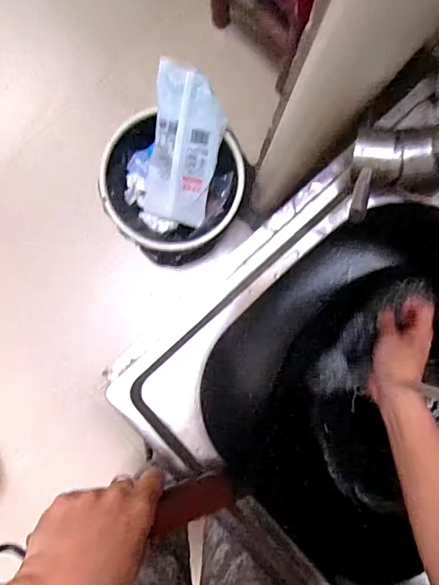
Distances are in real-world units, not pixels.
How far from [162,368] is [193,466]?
9.0 cm

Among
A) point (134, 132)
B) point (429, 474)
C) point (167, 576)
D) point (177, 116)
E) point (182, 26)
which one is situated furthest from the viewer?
point (182, 26)

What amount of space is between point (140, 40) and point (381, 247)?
0.820 metres

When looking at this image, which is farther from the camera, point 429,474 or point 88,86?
point 88,86

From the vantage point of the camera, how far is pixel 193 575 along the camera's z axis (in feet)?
2.329

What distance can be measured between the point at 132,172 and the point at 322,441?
2.068 ft

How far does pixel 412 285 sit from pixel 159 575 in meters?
0.512

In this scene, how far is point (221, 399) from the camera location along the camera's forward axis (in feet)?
1.815

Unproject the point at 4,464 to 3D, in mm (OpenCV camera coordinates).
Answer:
(-527, 421, 1088)

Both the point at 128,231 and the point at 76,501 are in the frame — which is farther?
the point at 128,231

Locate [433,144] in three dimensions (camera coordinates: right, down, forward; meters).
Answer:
(0.148, -0.103, 0.309)

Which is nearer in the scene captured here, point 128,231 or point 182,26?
point 128,231

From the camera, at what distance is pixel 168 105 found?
0.747 metres

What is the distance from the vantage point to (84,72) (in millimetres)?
1024

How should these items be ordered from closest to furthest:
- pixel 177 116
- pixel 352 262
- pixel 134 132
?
1. pixel 352 262
2. pixel 177 116
3. pixel 134 132

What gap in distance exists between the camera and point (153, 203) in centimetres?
88.5

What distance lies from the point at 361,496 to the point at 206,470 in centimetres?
22.0

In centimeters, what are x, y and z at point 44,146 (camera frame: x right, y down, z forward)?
(-42.1, -35.3, 107.1)

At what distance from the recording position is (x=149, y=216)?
2.956 feet

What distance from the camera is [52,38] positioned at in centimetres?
103.7

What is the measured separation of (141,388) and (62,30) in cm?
98.9

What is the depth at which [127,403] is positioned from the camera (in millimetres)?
387

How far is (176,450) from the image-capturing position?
1.272ft
